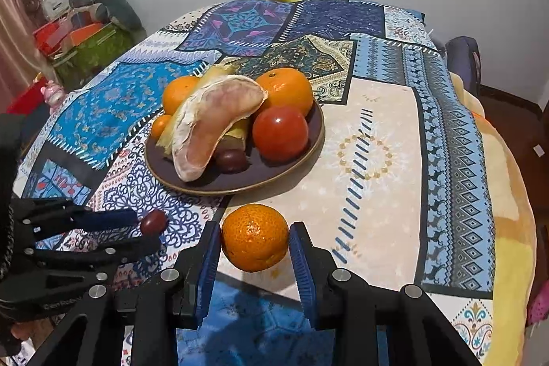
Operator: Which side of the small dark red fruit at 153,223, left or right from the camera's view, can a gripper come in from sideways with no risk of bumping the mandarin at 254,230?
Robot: Left.
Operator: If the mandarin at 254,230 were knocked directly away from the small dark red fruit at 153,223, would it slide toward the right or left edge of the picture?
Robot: Right.
